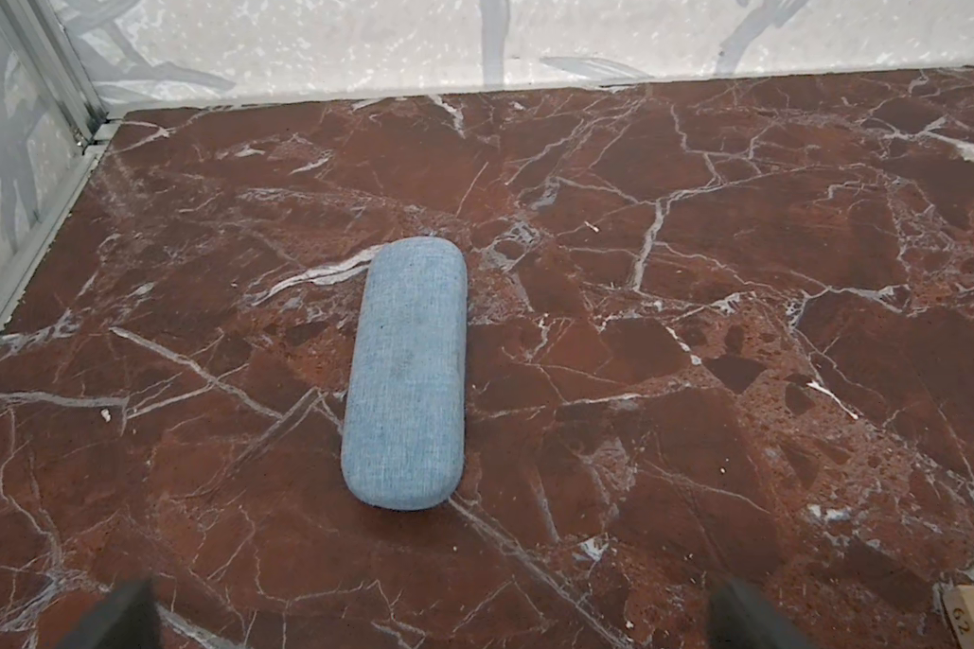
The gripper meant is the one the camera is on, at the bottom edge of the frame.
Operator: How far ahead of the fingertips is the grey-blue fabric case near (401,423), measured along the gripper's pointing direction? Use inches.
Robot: Approximately 7.3 inches
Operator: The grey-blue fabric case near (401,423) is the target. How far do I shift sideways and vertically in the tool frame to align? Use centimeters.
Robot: Left: 1.6 centimeters and down: 12.1 centimeters
